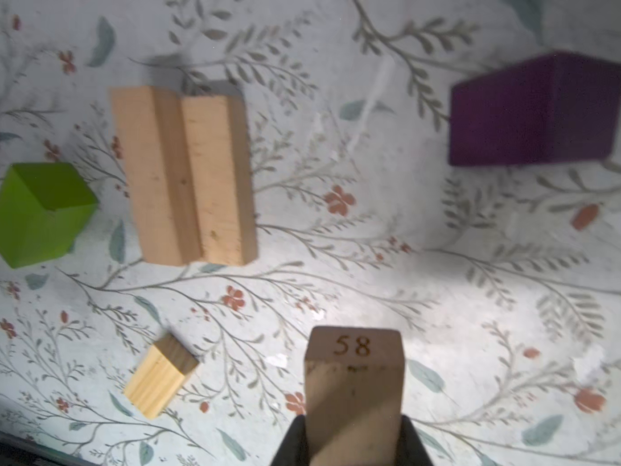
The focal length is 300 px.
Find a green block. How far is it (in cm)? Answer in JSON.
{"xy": [46, 203], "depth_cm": 16.7}
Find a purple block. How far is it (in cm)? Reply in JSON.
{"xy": [536, 112], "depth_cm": 9.2}
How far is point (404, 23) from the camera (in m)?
0.118
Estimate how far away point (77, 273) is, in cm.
21.6
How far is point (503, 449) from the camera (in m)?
0.157
